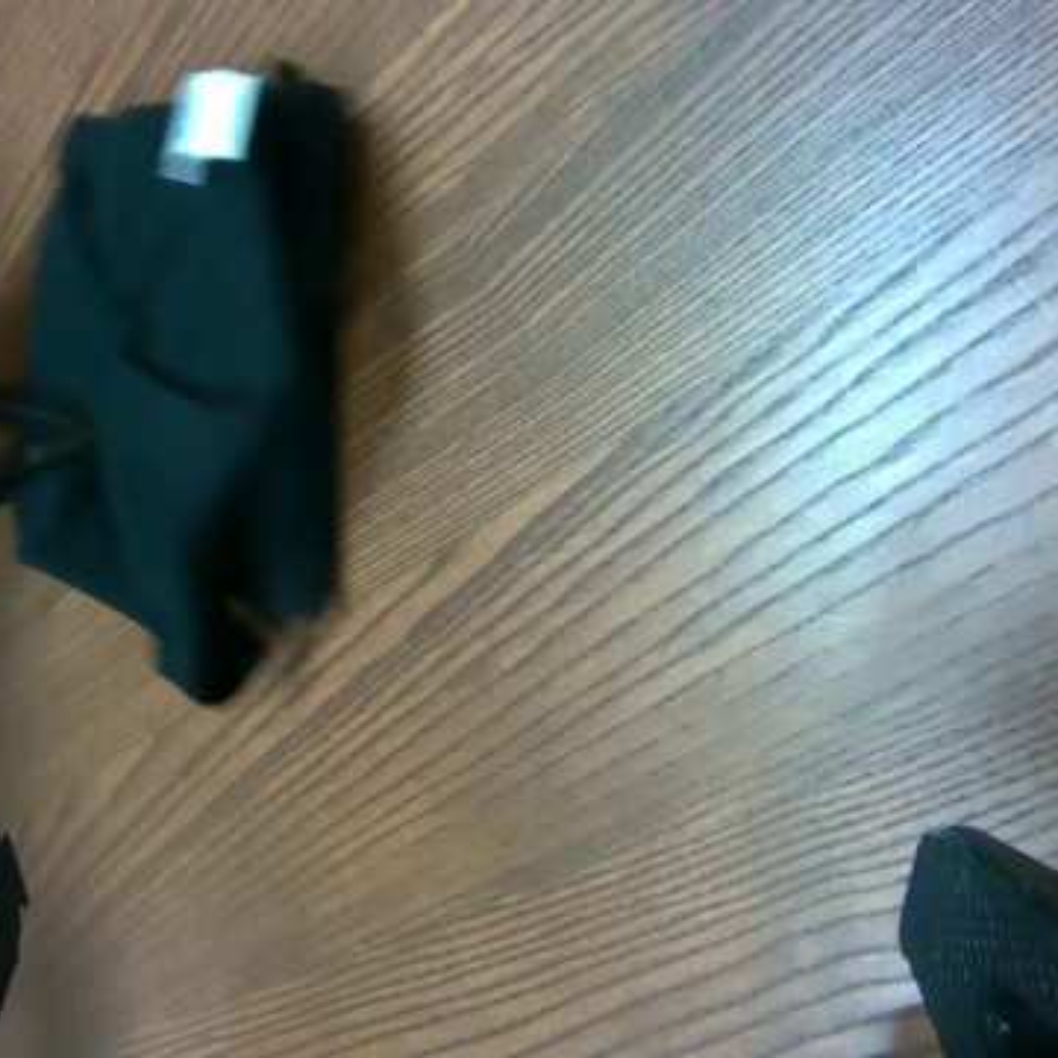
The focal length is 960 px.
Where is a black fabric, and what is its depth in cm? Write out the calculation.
Location: (186, 289)
Edges: (171, 679), (183, 183)
Apparent size = sqrt((183 - 171)^2 + (679 - 183)^2) = 496 px
Real size: about 19.2 cm
Depth = focal length * real size / apparent size = 960 * 19.2 / 496 = 37.2 cm
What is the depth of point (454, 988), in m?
0.355
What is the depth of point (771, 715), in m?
0.285
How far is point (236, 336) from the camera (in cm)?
34.2
